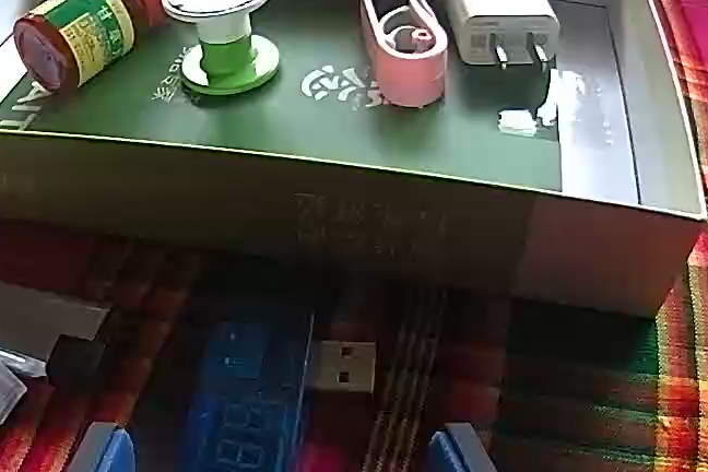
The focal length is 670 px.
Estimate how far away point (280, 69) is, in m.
0.21
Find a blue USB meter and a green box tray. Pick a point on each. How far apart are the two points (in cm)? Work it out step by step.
Blue USB meter: at (245, 444), depth ~ 12.2 cm
Green box tray: at (387, 219), depth ~ 14.1 cm
Difference in the image plane ~ 5.2 cm
Depth difference = 14.1 - 12.2 = 1.9 cm
Straight-line distance = sqrt(difference in the image plane**2 + depth difference**2) = sqrt(5.2**2 + 1.9**2) = 5.5 cm
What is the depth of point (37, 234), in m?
0.18
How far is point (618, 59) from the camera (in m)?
0.20
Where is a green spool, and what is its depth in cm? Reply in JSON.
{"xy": [217, 26], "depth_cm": 19.2}
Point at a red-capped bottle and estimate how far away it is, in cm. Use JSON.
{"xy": [86, 26], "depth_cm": 20.5}
